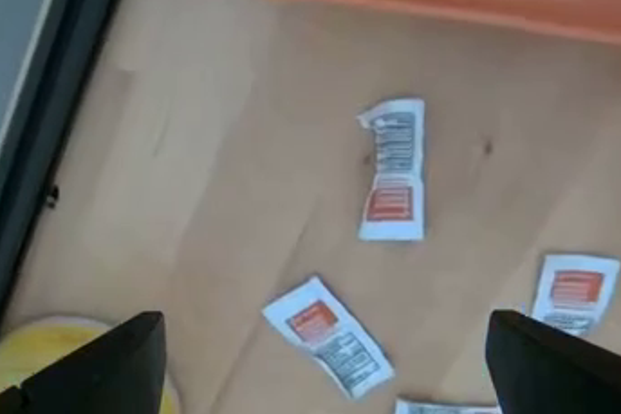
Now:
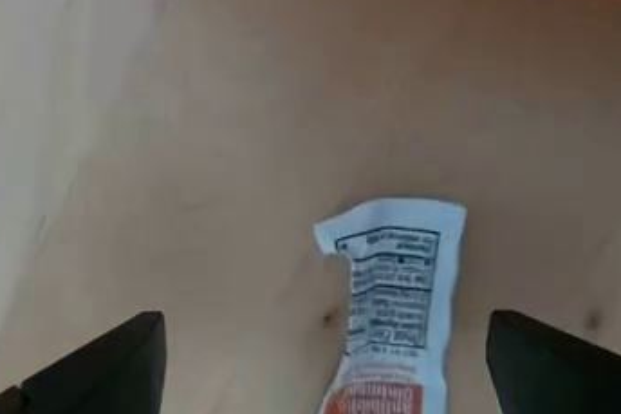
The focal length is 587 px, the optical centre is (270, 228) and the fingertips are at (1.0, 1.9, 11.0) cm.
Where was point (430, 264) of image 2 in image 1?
[411, 128]
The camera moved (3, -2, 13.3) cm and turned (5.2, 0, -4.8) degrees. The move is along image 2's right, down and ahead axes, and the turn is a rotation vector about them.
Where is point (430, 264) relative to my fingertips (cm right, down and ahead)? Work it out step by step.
In image 1: (411, 128)
Lens distortion: small
Without the rotation = (411, 128) rotated by (-5.2, 0, 4.8) degrees = (415, 194)
Parallax in y = 194 - 264 = -70 px
Pixels from centre = 194 - 228 = -34 px
Depth = (focal length * move down - pixels from centre * move ahead) / parallax = (587 * (-2) - (-34) * 13.3) / (-70) = (-1174 - (-452.2)) / (-70) = -721.8 / (-70) = 10.3 cm
Right of the camera = (x - centre x) * depth / focal length = (430 - 270) * 10.3 / 587 = 2.8 cm
Down from the camera = (y - centre y) * depth / focal length = (264 - 228) * 10.3 / 587 = 0.6 cm
Offset = (right, down, depth) - fingertips = (2.8, 0.6, 10.3) - (1.0, 1.9, 11.0) = (1.8, -1.3, -0.7) cm
Between the fingers? maybe
